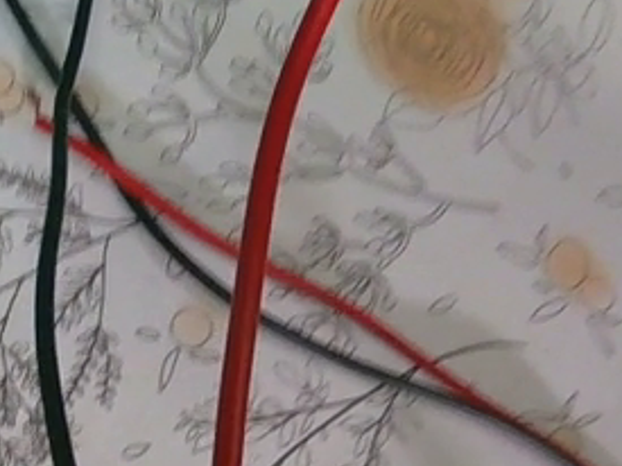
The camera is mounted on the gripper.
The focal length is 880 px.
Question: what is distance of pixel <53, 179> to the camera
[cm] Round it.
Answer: About 18 centimetres from the camera.

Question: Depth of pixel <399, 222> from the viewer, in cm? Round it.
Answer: 21 centimetres from the camera.

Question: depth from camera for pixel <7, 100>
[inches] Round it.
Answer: About 7 inches from the camera.

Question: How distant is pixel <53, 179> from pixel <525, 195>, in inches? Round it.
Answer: My estimate is 4 inches.

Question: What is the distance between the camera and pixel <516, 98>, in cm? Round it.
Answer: Approximately 23 centimetres.

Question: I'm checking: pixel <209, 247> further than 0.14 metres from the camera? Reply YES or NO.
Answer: YES

